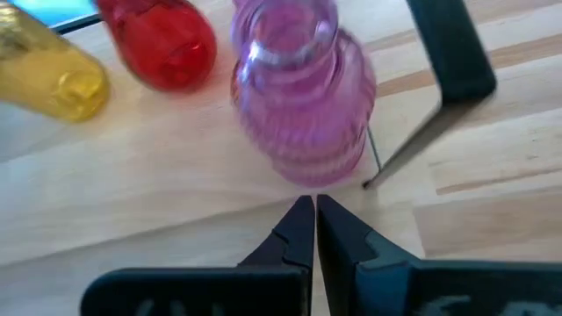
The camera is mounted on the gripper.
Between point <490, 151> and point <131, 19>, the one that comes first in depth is point <131, 19>.
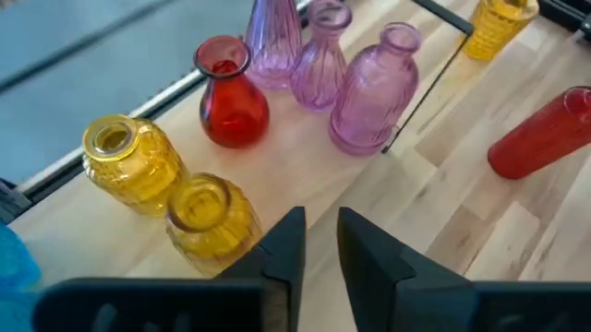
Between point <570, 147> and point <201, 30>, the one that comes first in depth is point <570, 147>.
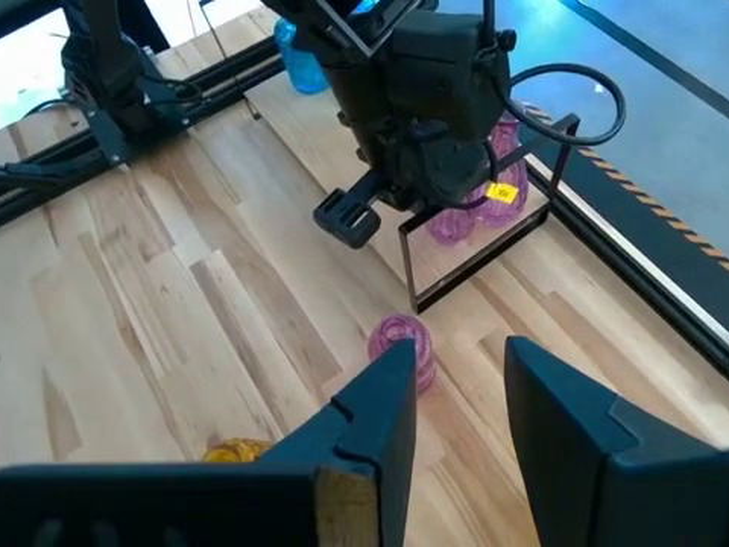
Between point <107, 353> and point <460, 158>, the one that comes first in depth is point <460, 158>.
